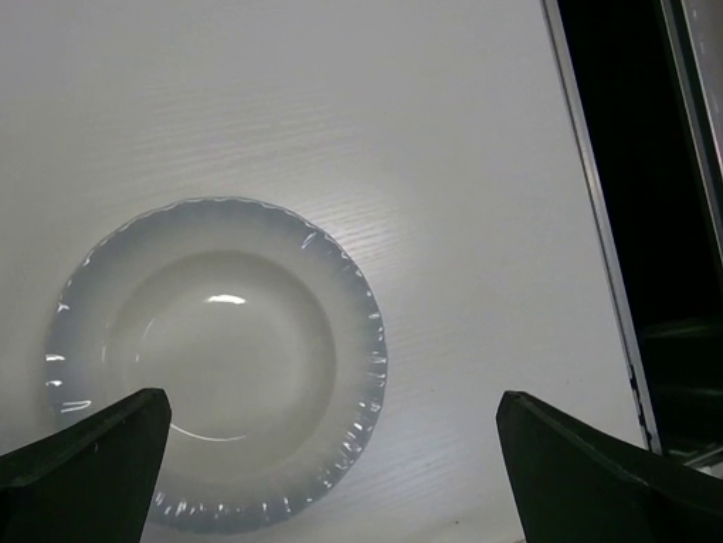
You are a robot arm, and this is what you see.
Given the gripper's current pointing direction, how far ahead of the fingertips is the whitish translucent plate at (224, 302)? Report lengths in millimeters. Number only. 147
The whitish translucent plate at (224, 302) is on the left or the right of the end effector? left
